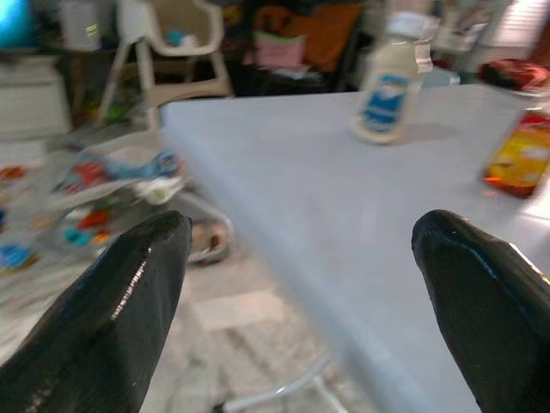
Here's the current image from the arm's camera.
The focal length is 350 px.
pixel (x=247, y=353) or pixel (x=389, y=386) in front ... pixel (x=389, y=386)
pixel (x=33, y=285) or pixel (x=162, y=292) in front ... pixel (x=162, y=292)
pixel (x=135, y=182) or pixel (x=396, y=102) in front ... pixel (x=396, y=102)
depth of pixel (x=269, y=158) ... 35 cm
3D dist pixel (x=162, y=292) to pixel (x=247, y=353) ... 98 cm
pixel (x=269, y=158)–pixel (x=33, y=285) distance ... 101 cm
